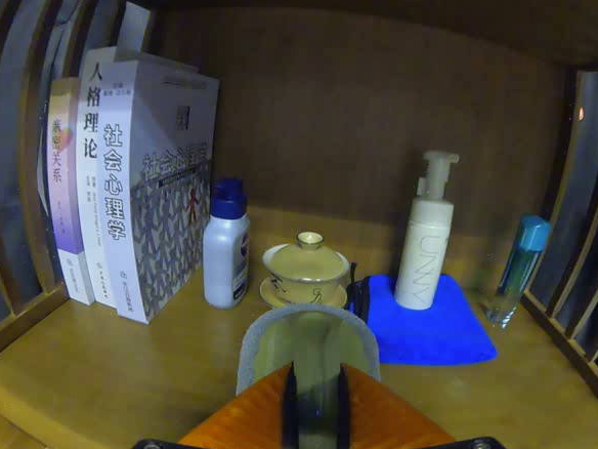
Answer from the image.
Q1. Of the point at (x=124, y=66) and the point at (x=357, y=84), which has the smaller depth?
A1. the point at (x=124, y=66)

Q2. Of the point at (x=563, y=109) and the point at (x=415, y=444), which has the smaller depth?
A2. the point at (x=415, y=444)

Q3. Of the point at (x=498, y=372) and the point at (x=382, y=128), which has the smaller depth?
A3. the point at (x=498, y=372)

Q4. the depth at the point at (x=568, y=188)?
A4. ~30.7 cm

Q5. The point at (x=382, y=128) from the point at (x=498, y=372), distance?
A5. ~31.9 cm

